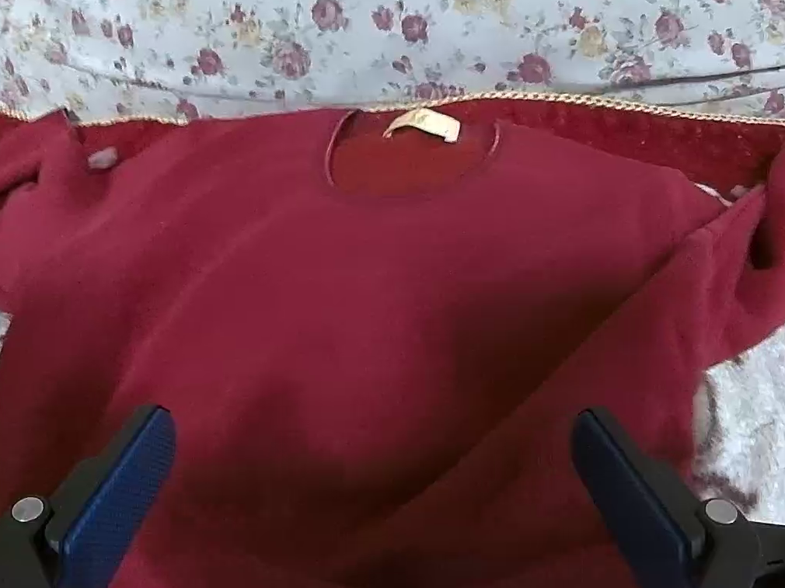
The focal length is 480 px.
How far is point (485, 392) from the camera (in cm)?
16.5
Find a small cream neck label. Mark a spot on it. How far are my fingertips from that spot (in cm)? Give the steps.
Where the fingertips would meet: pixel (376, 399), depth ≈ 12.9 cm
Small cream neck label: pixel (419, 125), depth ≈ 29.1 cm
Ahead = object depth - fingertip depth = 29.1 - 12.9 = 16.2 cm
Right of the fingertips ≈ 2.8 cm
Down from the fingertips ≈ -12.7 cm
Total distance = √(ahead² + right² + down²) = √(16.2² + 2.8² + (-12.7)²) = 20.8 cm
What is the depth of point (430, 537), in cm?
12.2
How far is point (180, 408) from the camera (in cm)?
17.4
